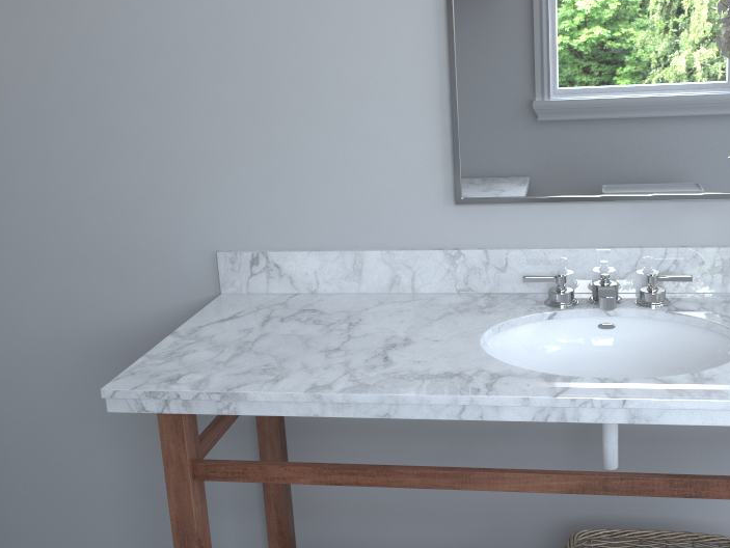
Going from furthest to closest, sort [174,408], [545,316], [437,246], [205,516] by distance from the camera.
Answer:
1. [437,246]
2. [545,316]
3. [205,516]
4. [174,408]

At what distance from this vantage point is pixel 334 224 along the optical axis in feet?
7.50

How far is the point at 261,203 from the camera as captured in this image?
2.31 meters

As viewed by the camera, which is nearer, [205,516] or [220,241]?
[205,516]

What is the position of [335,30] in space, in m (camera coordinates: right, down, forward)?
(-0.07, -0.57, 2.15)

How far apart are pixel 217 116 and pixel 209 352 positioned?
635mm

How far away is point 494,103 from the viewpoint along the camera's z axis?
82.2 inches

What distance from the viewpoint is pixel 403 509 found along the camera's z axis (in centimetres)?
246

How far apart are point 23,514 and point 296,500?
824mm

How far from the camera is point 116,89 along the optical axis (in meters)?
2.31

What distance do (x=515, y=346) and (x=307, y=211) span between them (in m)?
0.63

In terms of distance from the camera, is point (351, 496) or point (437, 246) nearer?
point (437, 246)

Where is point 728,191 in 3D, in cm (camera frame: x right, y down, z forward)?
(82, -19, 202)

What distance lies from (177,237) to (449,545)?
108cm

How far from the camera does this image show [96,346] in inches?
99.6

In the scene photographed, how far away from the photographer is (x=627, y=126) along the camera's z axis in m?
2.04

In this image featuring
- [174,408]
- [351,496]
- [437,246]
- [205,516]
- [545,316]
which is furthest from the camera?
[351,496]

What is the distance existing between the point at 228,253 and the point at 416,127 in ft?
1.90

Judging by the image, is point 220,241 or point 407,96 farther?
point 220,241

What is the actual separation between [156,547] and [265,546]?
0.32m

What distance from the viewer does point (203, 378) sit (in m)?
1.82

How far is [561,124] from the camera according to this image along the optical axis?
2068 millimetres

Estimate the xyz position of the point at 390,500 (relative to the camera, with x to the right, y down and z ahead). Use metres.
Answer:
(0.07, 0.60, 2.46)
